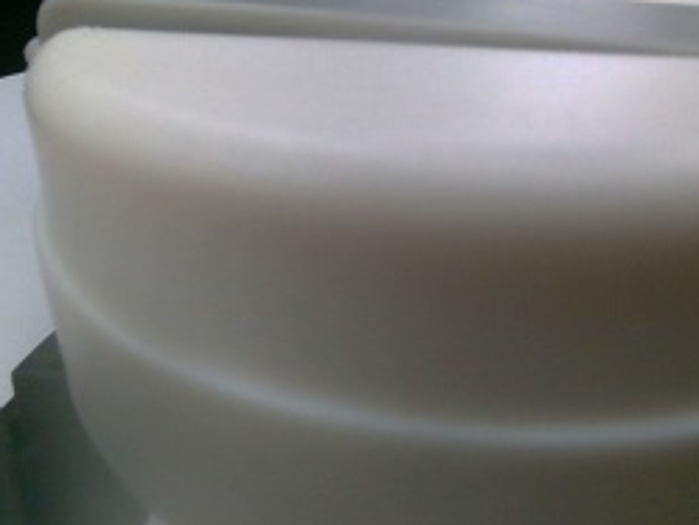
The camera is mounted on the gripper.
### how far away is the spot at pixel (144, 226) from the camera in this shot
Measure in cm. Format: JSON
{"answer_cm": 6}

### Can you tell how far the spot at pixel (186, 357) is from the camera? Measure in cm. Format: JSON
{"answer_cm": 6}

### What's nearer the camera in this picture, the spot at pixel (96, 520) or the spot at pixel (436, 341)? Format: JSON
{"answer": "spot at pixel (436, 341)"}

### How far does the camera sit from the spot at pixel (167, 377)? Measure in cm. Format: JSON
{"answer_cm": 6}

